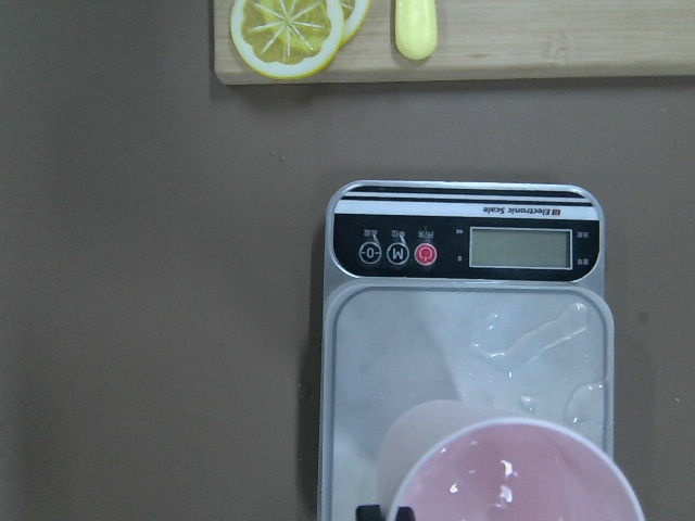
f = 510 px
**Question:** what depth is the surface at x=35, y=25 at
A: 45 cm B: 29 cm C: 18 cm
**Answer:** B

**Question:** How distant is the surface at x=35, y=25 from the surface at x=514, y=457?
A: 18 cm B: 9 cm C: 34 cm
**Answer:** C

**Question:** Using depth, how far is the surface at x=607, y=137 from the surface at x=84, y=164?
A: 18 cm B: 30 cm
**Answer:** B

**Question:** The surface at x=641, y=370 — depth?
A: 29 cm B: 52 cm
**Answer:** A

